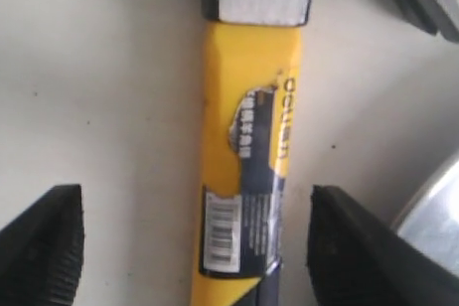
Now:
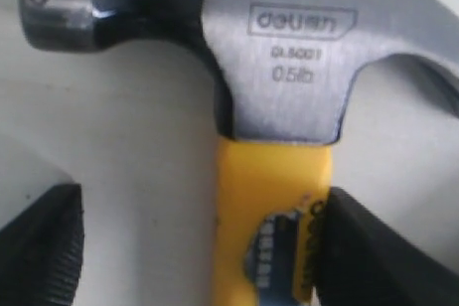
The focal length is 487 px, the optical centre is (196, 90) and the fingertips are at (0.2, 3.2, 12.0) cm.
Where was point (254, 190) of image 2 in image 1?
[237, 67]
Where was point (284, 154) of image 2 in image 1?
[261, 34]
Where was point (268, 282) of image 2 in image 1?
[249, 152]
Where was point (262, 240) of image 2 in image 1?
[244, 114]
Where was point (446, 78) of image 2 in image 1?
out of view
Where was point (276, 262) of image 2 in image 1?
[256, 134]
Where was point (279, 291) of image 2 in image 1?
[259, 161]
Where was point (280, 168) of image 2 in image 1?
[258, 47]
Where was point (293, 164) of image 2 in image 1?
[269, 43]
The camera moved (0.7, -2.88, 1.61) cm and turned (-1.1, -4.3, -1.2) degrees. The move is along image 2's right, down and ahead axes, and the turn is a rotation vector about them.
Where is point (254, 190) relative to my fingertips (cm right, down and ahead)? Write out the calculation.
Same point in image 1: (237, 67)
Lens distortion: small
Corrected for the turn = (237, 67) rotated by (1.1, 4.3, 1.2) degrees = (275, 59)
Disparity in y = 59 - 190 = -131 px
Pixels from centre = 59 - 90 = -31 px
Depth = (focal length * move down - pixels from centre * move ahead) / disparity = (487 * (-2.88) - (-31) * 1.61) / (-131) = (-1402.56 - (-49.91)) / (-131) = -1352.65 / (-131) = 10.3 cm
Right of the camera = (x - centre x) * depth / focal length = (254 - 196) * 10.3 / 487 = 1.2 cm
Down from the camera = (y - centre y) * depth / focal length = (190 - 90) * 10.3 / 487 = 2.1 cm
From the fingertips = (right, down, depth) - fingertips = (1.2, 2.1, 10.3) - (0.2, 3.2, 12.0) = (1.0, -1.1, -1.7) cm
Would closing now pinch that exact spot? maybe
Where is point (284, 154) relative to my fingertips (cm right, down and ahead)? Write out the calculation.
Same point in image 1: (261, 34)
Lens distortion: small
Corrected for the turn = (261, 34) rotated by (1.1, 4.3, 1.2) degrees = (300, 25)
Disparity in y = 25 - 154 = -129 px
Pixels from centre = 25 - 90 = -65 px
Depth = (focal length * move down - pixels from centre * move ahead) / disparity = (487 * (-2.88) - (-65) * 1.61) / (-129) = (-1402.56 - (-104.65)) / (-129) = -1297.91 / (-129) = 10.1 cm
Right of the camera = (x - centre x) * depth / focal length = (284 - 196) * 10.1 / 487 = 1.8 cm
Down from the camera = (y - centre y) * depth / focal length = (154 - 90) * 10.1 / 487 = 1.3 cm
From the fingertips = (right, down, depth) - fingertips = (1.8, 1.3, 10.1) - (0.2, 3.2, 12.0) = (1.6, -1.9, -1.9) cm
Would closing now pinch that exact spot? no
